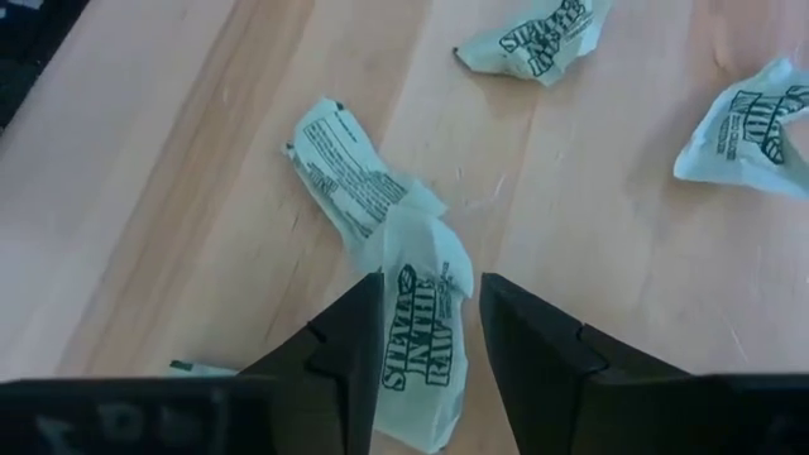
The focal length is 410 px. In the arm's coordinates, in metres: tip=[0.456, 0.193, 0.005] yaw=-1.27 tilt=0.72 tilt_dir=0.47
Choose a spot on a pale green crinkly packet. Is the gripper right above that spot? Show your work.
Pale green crinkly packet: at (420, 331)
Where the gripper would land: (443, 295)
Error right in the image ≈ -0.006 m
Error up in the image ≈ -0.010 m
Image right, in the arm's axes = (cos(yaw), sin(yaw)) = (cos(-1.27), sin(-1.27)) = (0.296, -0.955)
Image up, in the arm's axes = (-sin(yaw), cos(yaw)) = (0.955, 0.296)
Move = error right * image right + error up * image up = -0.006 * (0.296, -0.955) + (-0.010) * (0.955, 0.296) = (-0.011, 0.003) m
Target = tip + move = (0.456, 0.193) + (-0.011, 0.003) = (0.445, 0.196) m
Distance to move = sqrt((-0.011)^2 + 0.003^2) = 0.011 m
Lined up (within 0.02 m)? 0.011 < 0.02, so yes
